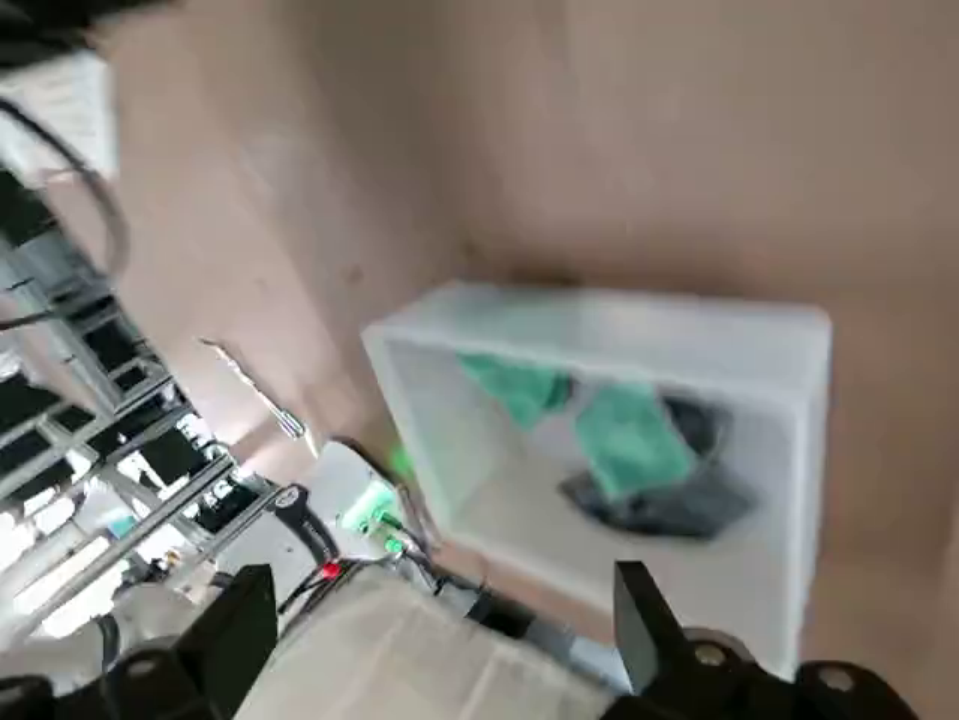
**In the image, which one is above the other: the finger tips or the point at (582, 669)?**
the finger tips

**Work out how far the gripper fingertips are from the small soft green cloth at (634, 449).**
11.6 in

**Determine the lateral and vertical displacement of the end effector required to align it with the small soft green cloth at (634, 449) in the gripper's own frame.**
4.7 in right, 1.6 in down

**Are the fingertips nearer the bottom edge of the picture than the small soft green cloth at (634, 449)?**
yes

